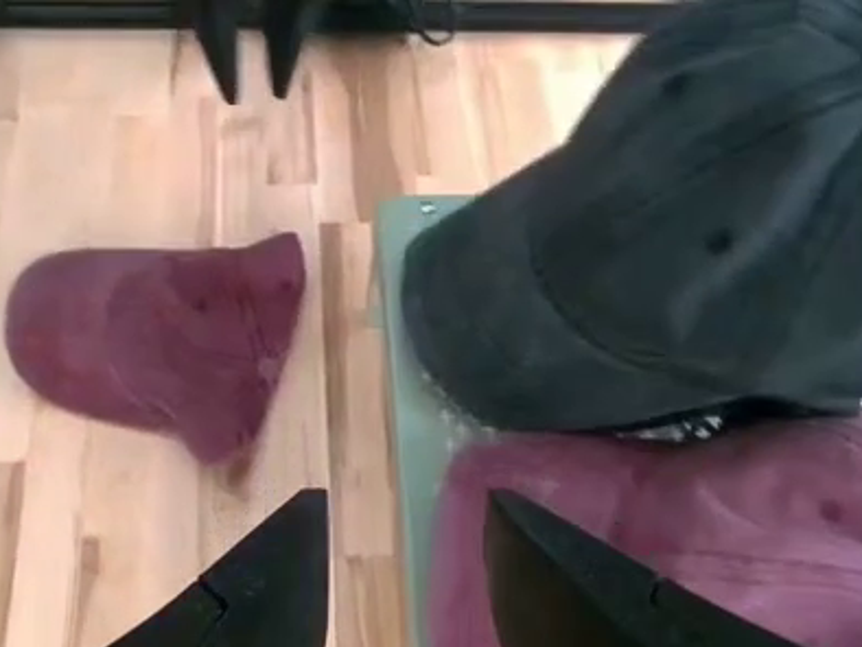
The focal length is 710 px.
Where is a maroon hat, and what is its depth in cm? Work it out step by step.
Pixel: (147, 331)
Edge pixels: (13, 365), (290, 345)
Span in pixels = √((290 − 13)² + (365 − 345)²) = 278 px
Real span ≈ 20.4 cm
Distance = focal length × real span / span in pixels = 710 × 20.4 / 278 = 52.1 cm
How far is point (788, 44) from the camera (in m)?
0.250
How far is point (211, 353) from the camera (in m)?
0.537
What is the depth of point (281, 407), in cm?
54.1
